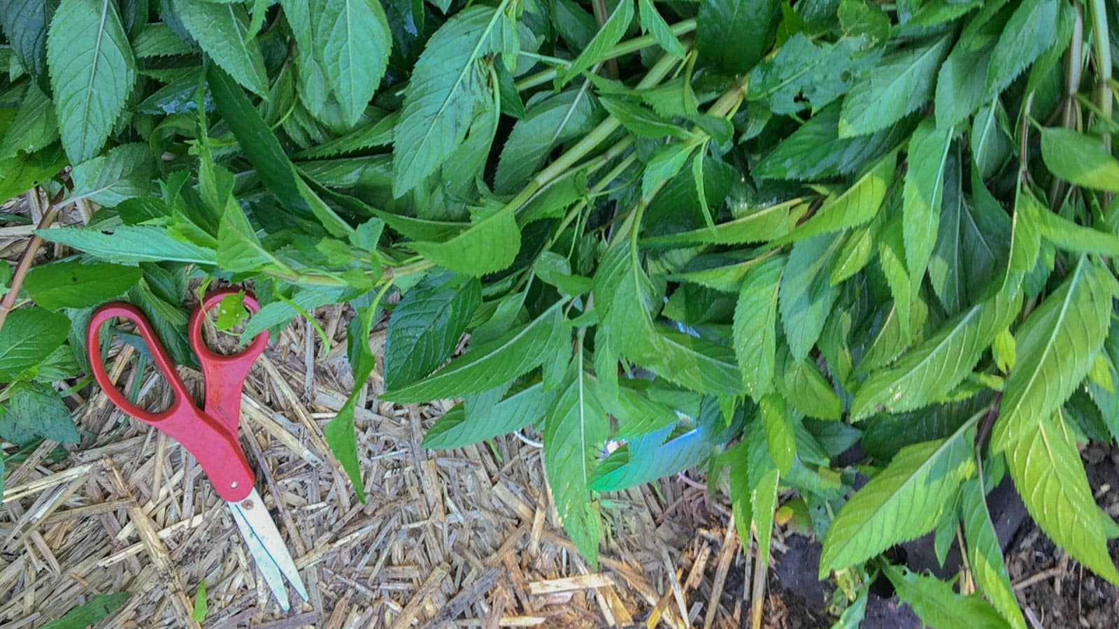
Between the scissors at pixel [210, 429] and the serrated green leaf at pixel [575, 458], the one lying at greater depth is the scissors.
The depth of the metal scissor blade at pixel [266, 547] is 66.3 cm.
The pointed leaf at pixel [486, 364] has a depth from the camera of 49.9 cm.
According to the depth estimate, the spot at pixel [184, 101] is 49.7 cm from the camera.
